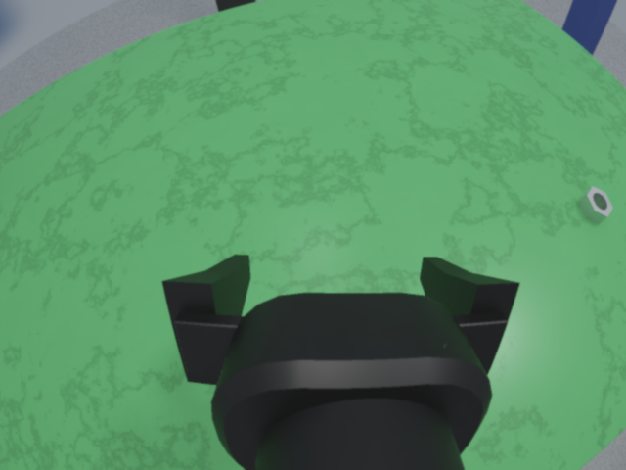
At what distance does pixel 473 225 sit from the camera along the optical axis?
0.269 m

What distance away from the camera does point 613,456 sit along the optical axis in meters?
0.707

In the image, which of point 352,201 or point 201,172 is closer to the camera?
point 352,201

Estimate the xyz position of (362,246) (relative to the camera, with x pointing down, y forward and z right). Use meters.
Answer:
(0.009, 0.267, 0.040)

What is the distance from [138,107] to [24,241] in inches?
8.93

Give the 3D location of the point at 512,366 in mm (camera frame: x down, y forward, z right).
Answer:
(100, 211, 152)

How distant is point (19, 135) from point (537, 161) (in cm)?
76.4

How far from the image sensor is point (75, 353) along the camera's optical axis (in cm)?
23.5

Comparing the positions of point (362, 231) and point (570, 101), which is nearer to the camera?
point (362, 231)

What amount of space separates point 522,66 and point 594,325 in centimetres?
37.3

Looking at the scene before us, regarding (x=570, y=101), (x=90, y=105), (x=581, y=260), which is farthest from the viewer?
(x=90, y=105)

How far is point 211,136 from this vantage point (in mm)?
339

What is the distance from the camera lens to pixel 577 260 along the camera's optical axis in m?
0.243

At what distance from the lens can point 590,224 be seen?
0.849ft

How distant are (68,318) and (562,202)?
497mm

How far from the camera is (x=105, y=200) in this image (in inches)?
12.27

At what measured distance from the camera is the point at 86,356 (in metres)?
0.234
